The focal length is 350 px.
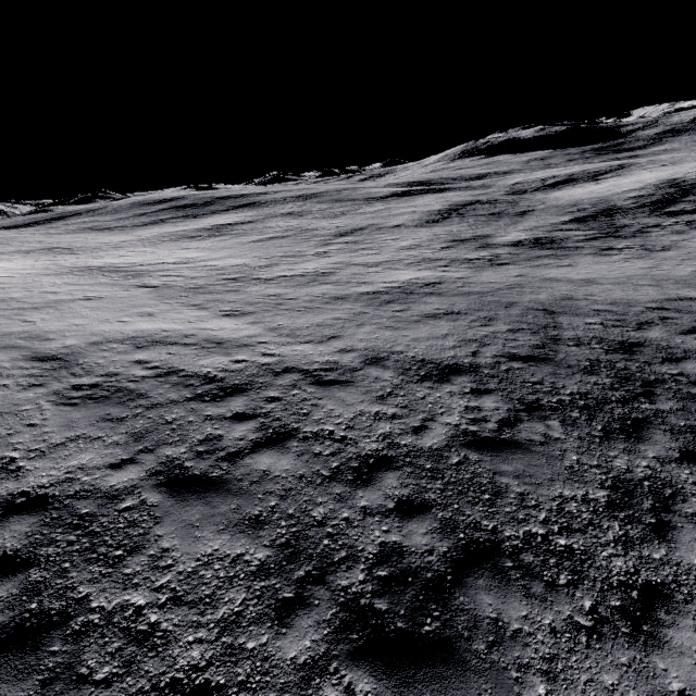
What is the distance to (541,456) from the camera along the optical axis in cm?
694

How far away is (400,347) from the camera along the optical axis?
1105 centimetres

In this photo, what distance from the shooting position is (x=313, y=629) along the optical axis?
4.38 metres

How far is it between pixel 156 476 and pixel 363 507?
12.4 feet

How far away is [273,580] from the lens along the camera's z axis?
16.0 ft

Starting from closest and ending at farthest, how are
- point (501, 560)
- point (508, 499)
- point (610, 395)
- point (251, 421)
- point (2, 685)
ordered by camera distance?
point (2, 685), point (501, 560), point (508, 499), point (251, 421), point (610, 395)

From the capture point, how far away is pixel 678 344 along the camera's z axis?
10.5 meters

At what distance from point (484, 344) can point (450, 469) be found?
221 inches

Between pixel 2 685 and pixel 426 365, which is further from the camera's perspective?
pixel 426 365

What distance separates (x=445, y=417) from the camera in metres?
7.97

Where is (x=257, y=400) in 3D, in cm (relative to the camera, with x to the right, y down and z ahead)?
(-221, 128, 846)

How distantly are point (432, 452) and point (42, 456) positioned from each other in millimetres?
7411

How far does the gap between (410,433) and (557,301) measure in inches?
400

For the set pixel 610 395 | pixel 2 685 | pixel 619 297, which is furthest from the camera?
pixel 619 297

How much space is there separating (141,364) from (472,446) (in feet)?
29.1

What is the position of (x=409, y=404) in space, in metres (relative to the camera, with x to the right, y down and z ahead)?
(1.49, 1.36, 8.42)

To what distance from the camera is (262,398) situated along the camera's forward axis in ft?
28.0

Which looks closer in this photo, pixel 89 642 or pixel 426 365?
pixel 89 642

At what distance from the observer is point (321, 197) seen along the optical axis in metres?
64.2

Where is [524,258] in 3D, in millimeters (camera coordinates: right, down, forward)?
(9998, -5076, 19688)

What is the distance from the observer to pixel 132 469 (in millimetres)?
6426

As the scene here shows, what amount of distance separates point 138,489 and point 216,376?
12.0 ft

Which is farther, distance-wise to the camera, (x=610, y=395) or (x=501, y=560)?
(x=610, y=395)
